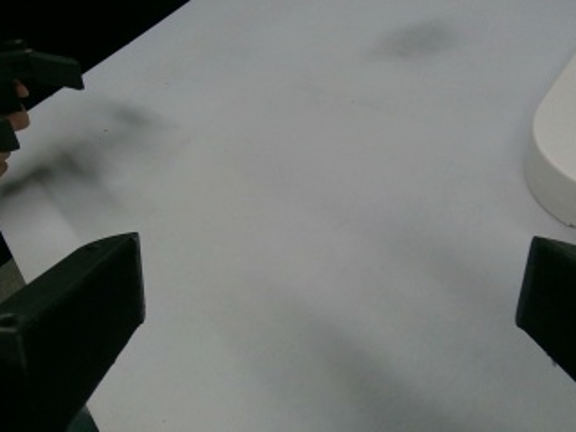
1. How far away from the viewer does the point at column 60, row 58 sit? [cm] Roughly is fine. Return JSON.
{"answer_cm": 32}
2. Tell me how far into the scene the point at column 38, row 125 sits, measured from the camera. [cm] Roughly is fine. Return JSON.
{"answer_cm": 48}
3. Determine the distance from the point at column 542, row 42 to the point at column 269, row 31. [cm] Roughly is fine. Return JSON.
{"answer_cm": 26}
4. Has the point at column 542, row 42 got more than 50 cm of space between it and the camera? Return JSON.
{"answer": false}
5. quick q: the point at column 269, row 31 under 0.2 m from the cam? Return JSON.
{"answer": false}
